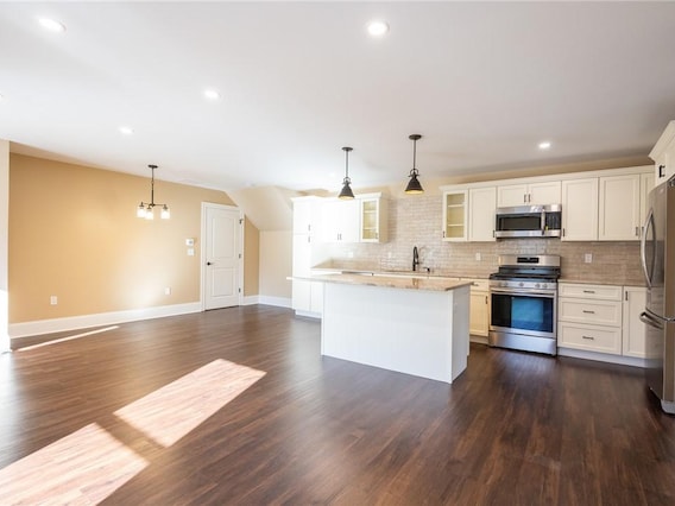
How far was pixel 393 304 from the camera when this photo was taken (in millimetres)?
3831

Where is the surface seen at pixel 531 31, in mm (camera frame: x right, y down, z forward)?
(1143, -1301, 2016)

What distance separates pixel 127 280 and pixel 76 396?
3.49 metres

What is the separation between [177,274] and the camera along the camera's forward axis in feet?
23.1

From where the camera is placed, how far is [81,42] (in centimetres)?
230

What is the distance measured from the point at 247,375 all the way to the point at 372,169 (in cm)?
343

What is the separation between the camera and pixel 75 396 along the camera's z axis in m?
3.19

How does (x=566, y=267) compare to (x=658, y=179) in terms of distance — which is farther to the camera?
(x=566, y=267)

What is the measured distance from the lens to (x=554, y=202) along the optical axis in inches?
181

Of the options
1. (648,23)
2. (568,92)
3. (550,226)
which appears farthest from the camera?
(550,226)

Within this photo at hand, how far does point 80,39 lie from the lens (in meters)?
2.28

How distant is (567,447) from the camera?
2312 millimetres

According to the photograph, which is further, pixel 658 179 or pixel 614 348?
pixel 614 348

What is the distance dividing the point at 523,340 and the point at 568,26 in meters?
3.77

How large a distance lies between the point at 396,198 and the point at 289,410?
4425 mm

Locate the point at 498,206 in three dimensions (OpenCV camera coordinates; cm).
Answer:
(233, -68, 499)

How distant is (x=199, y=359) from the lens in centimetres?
423

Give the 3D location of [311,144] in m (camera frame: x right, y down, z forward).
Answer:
(-0.30, -1.31, 4.27)

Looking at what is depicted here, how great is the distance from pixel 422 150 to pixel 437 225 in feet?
6.07

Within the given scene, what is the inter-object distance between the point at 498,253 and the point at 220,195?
5.72 metres

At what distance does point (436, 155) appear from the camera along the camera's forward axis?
4.56m

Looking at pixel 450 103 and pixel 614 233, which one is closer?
pixel 450 103

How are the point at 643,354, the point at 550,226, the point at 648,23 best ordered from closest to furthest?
the point at 648,23, the point at 643,354, the point at 550,226
